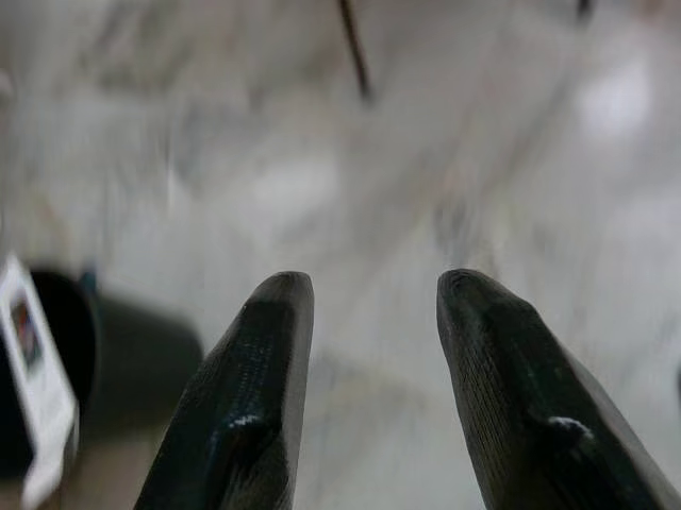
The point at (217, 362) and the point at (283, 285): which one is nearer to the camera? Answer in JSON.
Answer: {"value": "point at (217, 362)"}
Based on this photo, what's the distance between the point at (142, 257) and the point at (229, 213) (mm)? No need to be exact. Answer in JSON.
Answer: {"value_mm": 224}
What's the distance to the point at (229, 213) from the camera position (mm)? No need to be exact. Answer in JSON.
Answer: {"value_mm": 914}
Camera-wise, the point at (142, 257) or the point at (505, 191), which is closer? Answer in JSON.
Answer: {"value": "point at (505, 191)"}
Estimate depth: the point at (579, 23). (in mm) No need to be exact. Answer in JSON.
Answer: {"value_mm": 861}
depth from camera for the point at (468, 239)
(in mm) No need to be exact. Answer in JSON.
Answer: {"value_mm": 769}
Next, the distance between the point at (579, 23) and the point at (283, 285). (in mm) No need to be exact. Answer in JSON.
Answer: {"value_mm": 1032}
